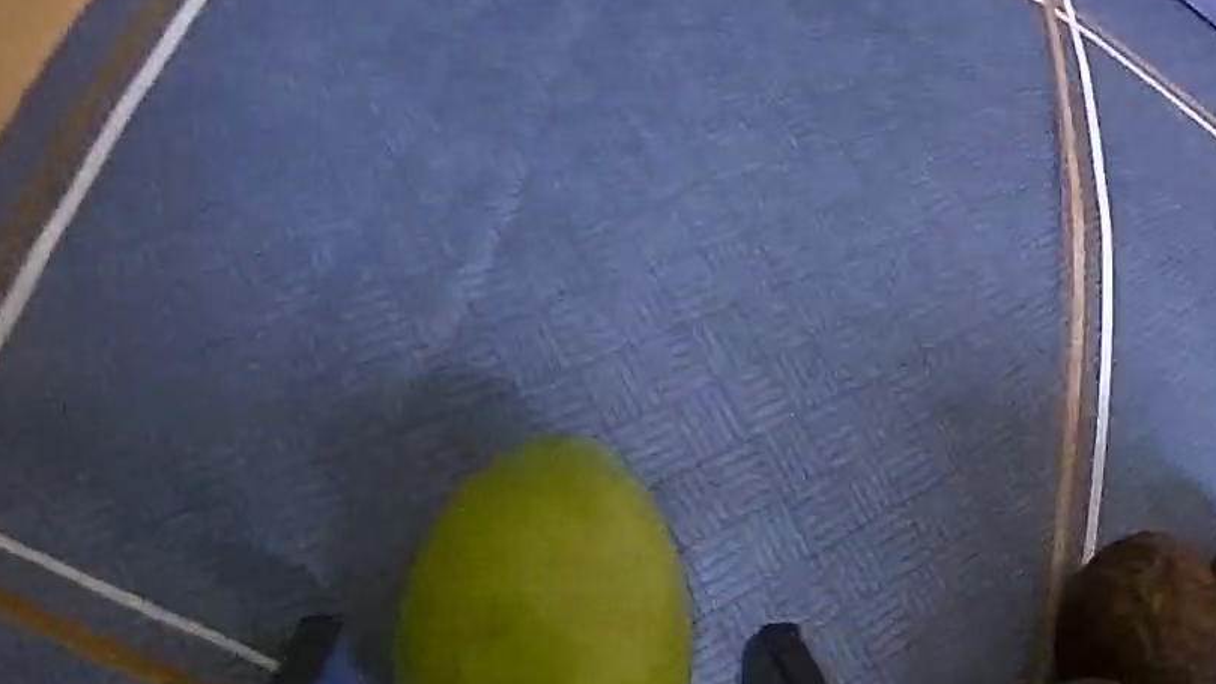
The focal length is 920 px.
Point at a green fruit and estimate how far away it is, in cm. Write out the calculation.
Pixel: (544, 615)
Endpoints: (396, 638), (689, 638)
Size in the image = 689 − 396 = 293 px
True size ≈ 3.6 cm
Distance = focal length × true size / size in the image = 920 × 3.6 / 293 = 11.3 cm
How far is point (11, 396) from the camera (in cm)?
12.3
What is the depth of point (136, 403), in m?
0.128
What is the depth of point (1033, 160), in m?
0.194
